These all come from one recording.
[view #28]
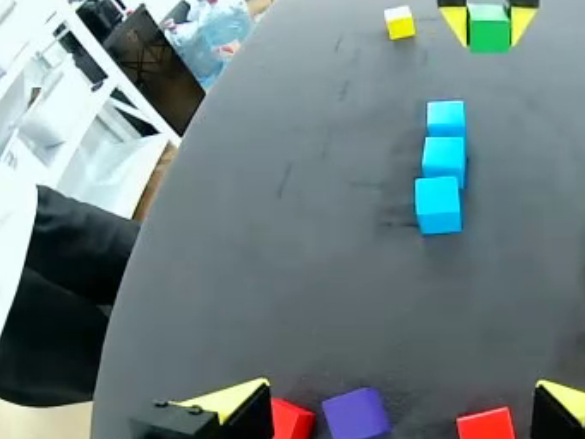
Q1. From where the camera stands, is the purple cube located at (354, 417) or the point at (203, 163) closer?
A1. the purple cube located at (354, 417)

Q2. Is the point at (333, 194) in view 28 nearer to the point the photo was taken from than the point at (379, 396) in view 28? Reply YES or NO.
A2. NO

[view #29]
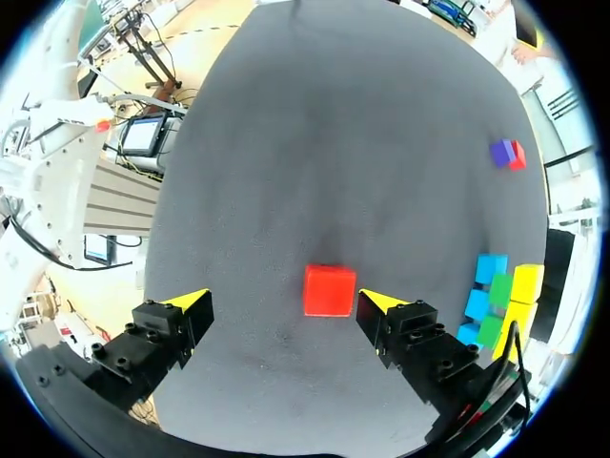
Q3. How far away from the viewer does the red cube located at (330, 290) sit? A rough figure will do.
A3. ~5 inches

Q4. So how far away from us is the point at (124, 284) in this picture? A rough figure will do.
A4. ~34 inches

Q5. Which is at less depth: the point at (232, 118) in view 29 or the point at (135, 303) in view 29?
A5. the point at (232, 118) in view 29

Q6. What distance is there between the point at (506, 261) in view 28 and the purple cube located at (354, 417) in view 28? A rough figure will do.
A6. ~6 inches

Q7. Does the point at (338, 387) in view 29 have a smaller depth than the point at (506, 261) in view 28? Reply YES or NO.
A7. YES

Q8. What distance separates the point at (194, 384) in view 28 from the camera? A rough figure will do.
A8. ~11 inches

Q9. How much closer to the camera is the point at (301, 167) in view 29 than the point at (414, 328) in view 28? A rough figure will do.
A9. 3 inches

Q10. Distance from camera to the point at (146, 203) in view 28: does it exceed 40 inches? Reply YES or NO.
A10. YES

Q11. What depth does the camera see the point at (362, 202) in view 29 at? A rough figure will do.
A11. ~6 inches

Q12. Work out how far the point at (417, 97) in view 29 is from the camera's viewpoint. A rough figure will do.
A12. ~6 inches

